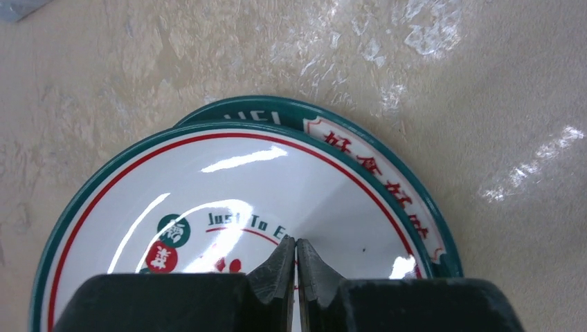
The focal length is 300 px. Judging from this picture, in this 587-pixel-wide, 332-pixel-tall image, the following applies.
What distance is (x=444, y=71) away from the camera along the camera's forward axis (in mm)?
132

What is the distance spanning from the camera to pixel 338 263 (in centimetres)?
15.4

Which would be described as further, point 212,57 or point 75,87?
point 75,87

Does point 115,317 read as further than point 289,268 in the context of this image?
No

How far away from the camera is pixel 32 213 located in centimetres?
30.2

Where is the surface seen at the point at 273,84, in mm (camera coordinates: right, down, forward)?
(-14, -47, 166)

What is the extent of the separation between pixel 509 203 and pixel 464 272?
0.135 feet

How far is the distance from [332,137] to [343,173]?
0.056ft

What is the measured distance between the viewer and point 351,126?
13.4cm

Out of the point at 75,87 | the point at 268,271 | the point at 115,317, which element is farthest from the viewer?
the point at 75,87

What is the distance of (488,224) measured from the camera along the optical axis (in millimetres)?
140

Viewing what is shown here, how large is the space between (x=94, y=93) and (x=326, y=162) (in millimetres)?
196

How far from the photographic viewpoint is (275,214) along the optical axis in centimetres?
15.7

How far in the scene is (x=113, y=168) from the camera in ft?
0.507

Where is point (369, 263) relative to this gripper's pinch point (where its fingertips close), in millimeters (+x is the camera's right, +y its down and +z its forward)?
(37, 10, 1)

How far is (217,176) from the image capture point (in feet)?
0.518

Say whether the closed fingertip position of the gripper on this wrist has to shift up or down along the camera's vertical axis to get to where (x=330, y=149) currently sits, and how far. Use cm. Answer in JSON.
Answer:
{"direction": "up", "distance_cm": 4.5}

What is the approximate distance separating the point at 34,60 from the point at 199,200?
0.207 m

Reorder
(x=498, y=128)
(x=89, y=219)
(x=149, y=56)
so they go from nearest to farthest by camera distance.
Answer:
(x=498, y=128) → (x=89, y=219) → (x=149, y=56)

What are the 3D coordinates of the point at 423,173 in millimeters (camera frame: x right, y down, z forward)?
(61, 2, 146)

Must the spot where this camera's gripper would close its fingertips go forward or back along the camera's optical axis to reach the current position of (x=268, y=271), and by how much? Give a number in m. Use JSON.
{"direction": "back", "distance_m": 0.054}

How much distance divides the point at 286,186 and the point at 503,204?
0.100 m

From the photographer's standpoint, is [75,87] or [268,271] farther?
[75,87]

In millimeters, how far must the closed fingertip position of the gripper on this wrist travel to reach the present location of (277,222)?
17

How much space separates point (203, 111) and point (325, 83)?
2.74 inches

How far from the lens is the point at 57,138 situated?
0.255m

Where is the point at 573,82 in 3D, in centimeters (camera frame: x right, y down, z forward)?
(10.7, -3.4, 11.6)
